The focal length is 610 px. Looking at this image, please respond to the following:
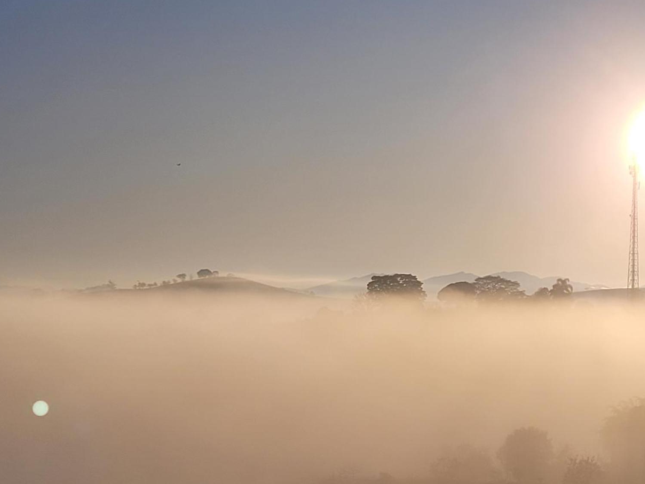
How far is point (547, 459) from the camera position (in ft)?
224

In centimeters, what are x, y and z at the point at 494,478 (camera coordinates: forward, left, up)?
(6784, -1974, -2716)

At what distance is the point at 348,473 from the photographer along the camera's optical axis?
3008 inches

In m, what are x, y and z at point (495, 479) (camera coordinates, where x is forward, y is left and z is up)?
(67.52, -19.80, -27.14)

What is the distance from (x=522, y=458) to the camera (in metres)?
67.9

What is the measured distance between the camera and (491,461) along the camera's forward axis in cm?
7408

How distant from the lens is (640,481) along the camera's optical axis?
6369cm

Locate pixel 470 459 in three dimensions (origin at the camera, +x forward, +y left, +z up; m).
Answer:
(71.05, -17.73, -26.05)

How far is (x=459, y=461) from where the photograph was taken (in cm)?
7019

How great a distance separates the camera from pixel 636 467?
6701 cm

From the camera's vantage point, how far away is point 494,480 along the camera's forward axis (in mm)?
67159

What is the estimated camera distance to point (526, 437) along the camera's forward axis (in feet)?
227
